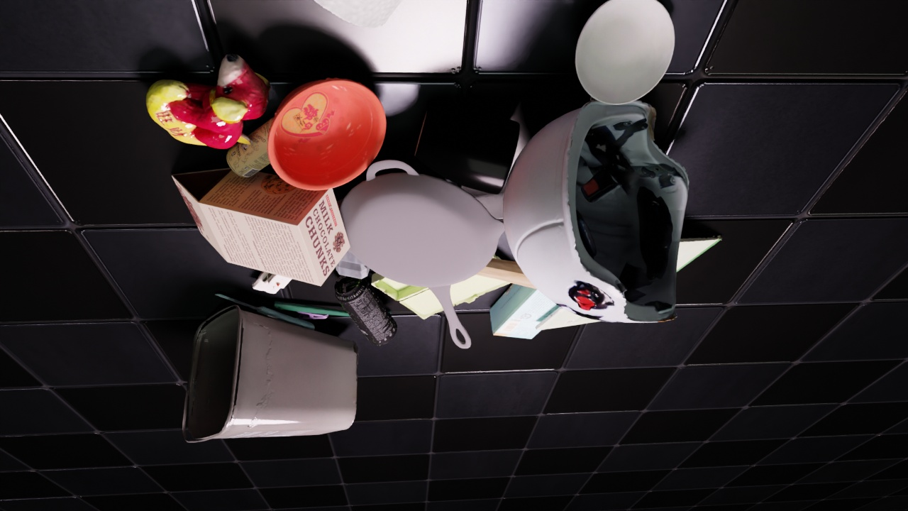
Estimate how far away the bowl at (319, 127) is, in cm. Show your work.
Edge pixels: (268, 134), (384, 134)
Physical size ≈ 12.3 cm
Apparent size = 384 - 268 = 116 px
Focal length ≈ 650 px
Depth = focal length * physical size / apparent size = 650 * 12.3 / 116 = 68.9 cm
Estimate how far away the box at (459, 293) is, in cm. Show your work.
Edge pixels: (371, 282), (508, 284)
Physical size ≈ 20.6 cm
Apparent size = sqrt((508 - 371)^2 + (284 - 282)^2) = 137 px
Depth = focal length * physical size / apparent size = 650 * 20.6 / 137 = 97.7 cm
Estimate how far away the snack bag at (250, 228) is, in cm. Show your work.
Edge pixels: (184, 201), (349, 244)
Physical size ≈ 20.3 cm
Apparent size = sqrt((349 - 184)^2 + (244 - 201)^2) = 171 px
Depth = focal length * physical size / apparent size = 650 * 20.3 / 171 = 77.2 cm
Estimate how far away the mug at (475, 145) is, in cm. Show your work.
Edge pixels: (420, 130), (515, 156)
Physical size ≈ 11.1 cm
Apparent size = sqrt((515 - 420)^2 + (156 - 130)^2) = 98 px
Depth = focal length * physical size / apparent size = 650 * 11.1 / 98 = 73.6 cm
